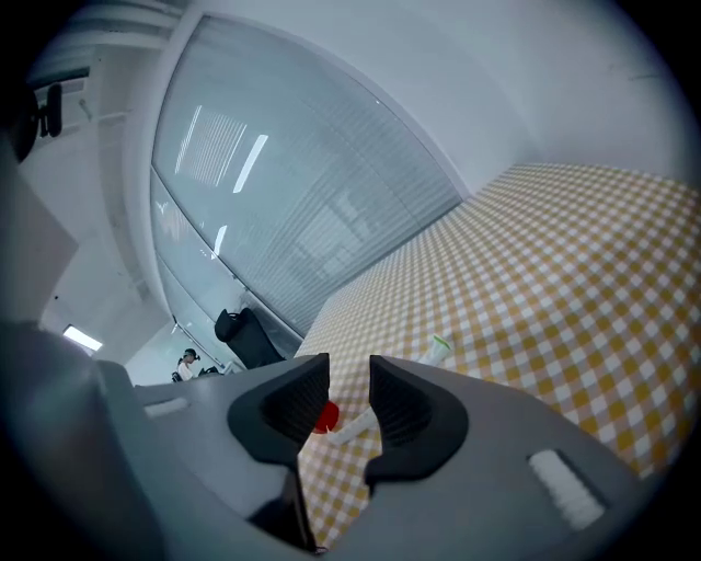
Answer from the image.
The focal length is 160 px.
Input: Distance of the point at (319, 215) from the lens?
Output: Looks like 0.564 m.
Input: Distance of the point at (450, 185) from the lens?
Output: Looks like 0.396 m.
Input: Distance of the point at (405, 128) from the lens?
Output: Looks like 0.352 m.
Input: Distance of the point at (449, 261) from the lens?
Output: Looks like 0.260 m.
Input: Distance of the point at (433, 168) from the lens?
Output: Looks like 0.387 m.
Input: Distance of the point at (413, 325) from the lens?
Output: Looks like 0.216 m.
